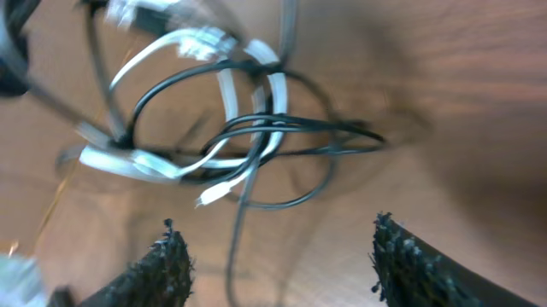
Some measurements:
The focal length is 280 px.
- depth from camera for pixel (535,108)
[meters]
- Depth: 0.174 m.
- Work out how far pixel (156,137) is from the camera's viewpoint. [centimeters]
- Close to 51.9 cm.
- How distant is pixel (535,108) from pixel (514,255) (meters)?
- I get 0.093 m.
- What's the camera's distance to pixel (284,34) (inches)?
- I'd say 15.0 in.
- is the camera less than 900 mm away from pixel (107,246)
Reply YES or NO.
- YES.
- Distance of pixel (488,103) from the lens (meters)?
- The depth is 0.192 m.
